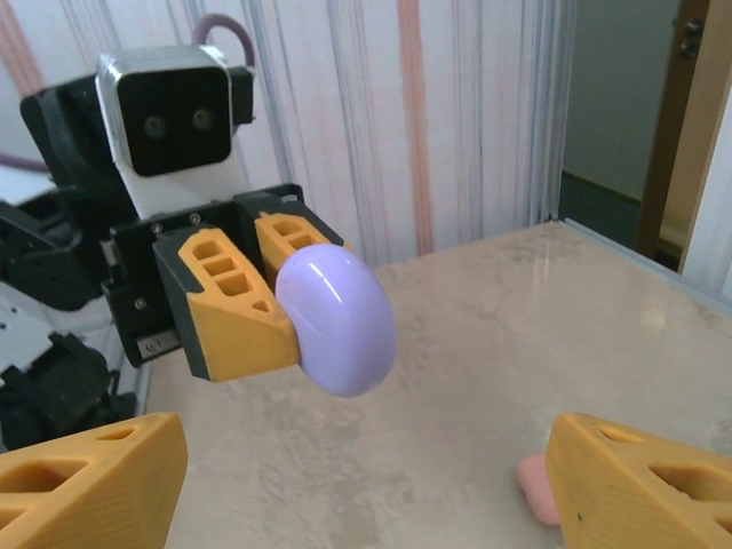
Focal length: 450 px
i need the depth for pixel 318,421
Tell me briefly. 491 mm, roughly.
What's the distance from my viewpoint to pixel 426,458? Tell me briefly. Depth: 434 mm.
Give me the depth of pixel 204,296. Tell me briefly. Maybe 150 mm.
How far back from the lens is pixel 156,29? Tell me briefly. Somewhere near 591 mm.
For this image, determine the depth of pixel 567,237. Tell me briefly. Somewhere near 777 mm.
